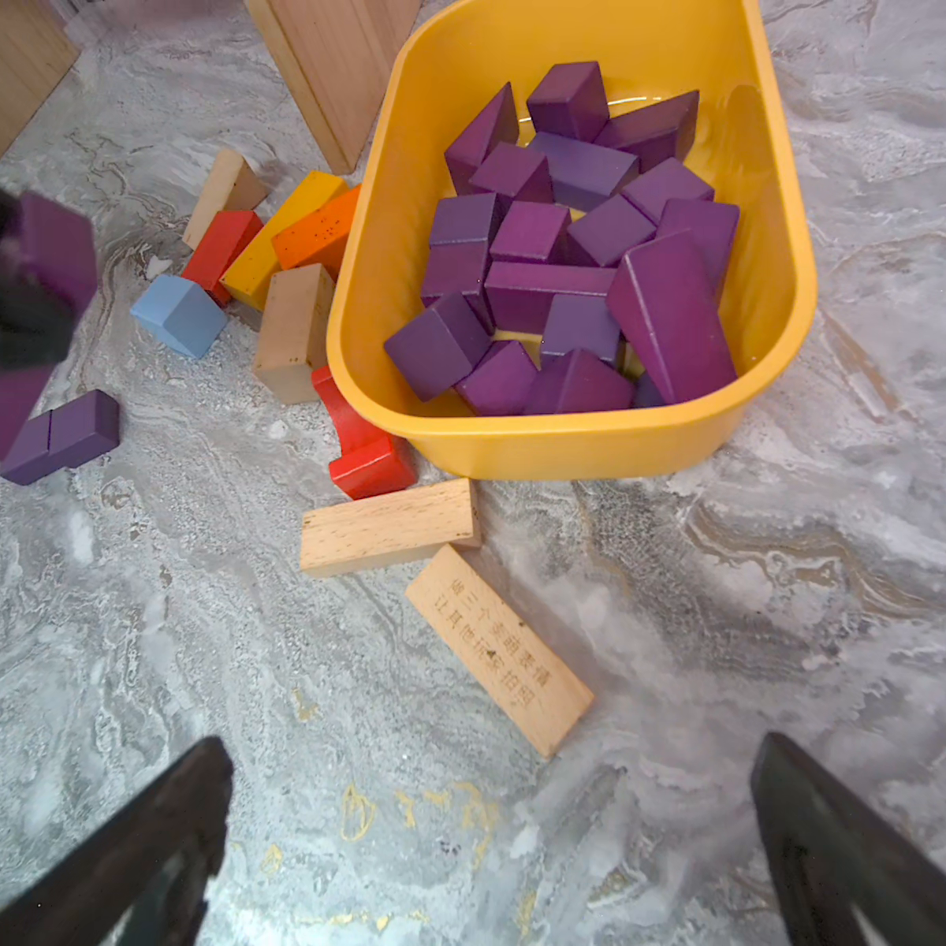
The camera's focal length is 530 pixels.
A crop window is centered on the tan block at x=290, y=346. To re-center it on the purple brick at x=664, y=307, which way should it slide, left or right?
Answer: right
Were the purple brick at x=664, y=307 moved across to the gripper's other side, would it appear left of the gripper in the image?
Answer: yes
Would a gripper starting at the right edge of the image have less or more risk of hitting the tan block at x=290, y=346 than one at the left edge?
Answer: less
